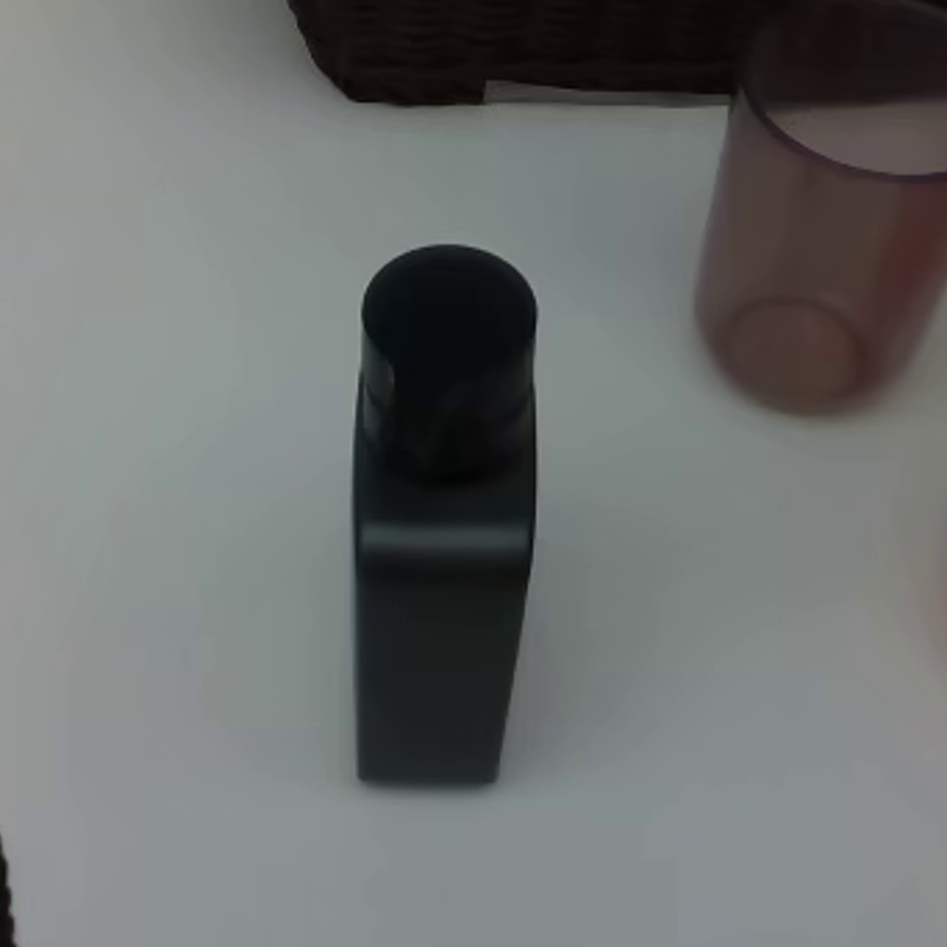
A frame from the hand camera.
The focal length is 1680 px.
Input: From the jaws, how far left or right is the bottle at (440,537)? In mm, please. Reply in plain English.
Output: Taken left-right from the claw, the bottle at (440,537) is located 16 mm left.
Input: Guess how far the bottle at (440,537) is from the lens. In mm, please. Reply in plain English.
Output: The camera sees the bottle at (440,537) at a depth of 296 mm.
